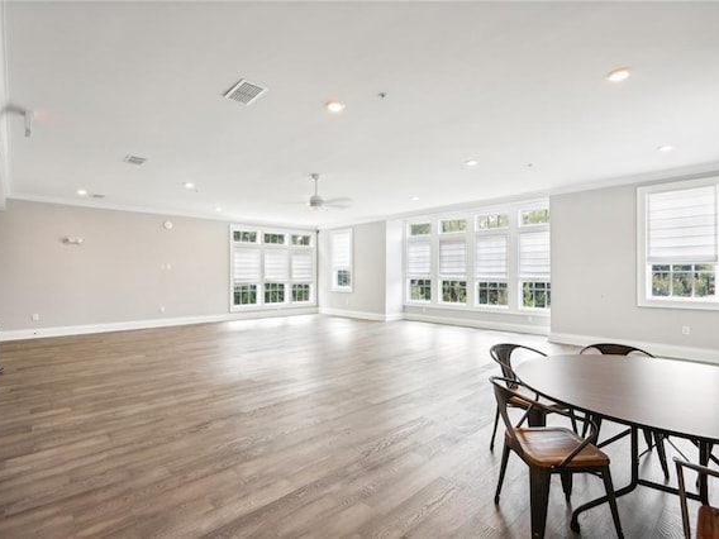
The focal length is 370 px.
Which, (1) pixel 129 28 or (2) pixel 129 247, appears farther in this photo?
(2) pixel 129 247

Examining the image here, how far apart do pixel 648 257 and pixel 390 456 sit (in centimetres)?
559

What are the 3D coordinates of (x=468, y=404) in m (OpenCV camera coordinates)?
(1.10, 1.35, 3.67)

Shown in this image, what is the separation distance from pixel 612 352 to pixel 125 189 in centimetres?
769

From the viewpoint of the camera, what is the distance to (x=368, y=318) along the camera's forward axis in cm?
1030

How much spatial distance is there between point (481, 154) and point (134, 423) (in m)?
4.90

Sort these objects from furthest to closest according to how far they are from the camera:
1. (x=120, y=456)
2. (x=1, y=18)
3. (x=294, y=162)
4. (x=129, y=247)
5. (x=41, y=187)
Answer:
1. (x=129, y=247)
2. (x=41, y=187)
3. (x=294, y=162)
4. (x=120, y=456)
5. (x=1, y=18)

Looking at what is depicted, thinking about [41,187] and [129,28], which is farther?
[41,187]

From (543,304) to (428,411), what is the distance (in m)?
5.24

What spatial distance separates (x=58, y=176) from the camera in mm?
5821

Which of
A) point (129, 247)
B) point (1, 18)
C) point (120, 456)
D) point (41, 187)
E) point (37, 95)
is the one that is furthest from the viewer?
point (129, 247)

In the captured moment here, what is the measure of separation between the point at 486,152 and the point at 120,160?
16.2 feet

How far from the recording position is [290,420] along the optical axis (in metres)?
3.29

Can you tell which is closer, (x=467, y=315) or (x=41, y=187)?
(x=41, y=187)

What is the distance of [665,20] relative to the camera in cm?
228

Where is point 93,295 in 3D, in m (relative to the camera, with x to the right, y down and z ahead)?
(-5.71, 0.55, 7.84)

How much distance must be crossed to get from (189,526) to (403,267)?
345 inches

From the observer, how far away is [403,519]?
1972 mm

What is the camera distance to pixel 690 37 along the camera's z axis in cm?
244

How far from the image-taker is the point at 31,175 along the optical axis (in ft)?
18.8

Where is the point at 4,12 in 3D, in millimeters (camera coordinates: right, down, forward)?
(-2093, -1521, 2151)

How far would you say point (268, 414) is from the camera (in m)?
3.43

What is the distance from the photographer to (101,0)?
6.83 ft
